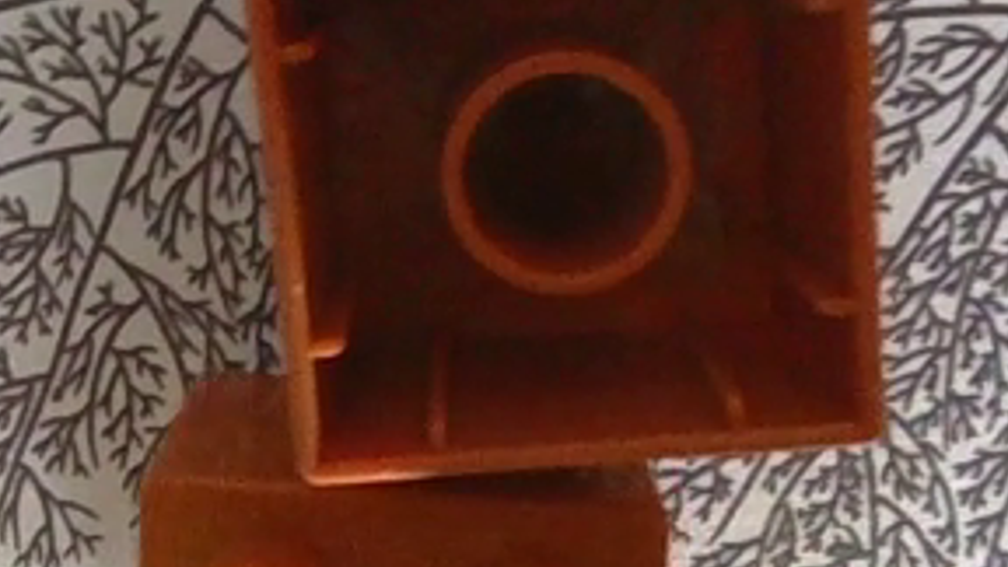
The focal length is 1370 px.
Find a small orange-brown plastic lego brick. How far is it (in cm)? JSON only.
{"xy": [565, 106], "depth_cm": 8.3}
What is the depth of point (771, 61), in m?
0.079
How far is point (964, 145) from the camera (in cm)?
9.3
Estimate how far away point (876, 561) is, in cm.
9.9
